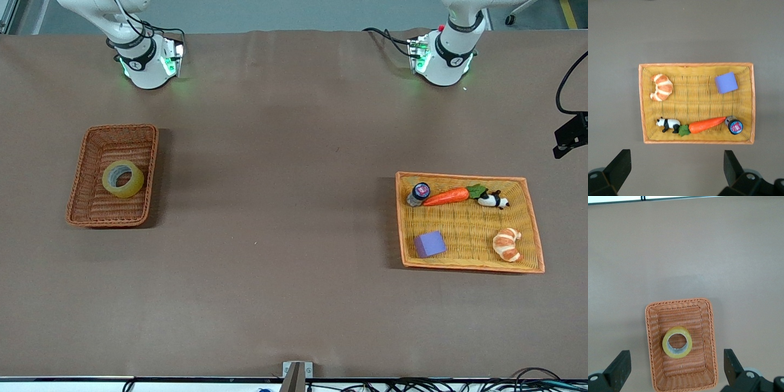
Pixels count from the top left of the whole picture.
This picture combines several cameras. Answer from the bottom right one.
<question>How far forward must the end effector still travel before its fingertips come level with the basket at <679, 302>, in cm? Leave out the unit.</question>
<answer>42.1</answer>
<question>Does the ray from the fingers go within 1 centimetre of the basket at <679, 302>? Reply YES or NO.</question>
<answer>NO</answer>
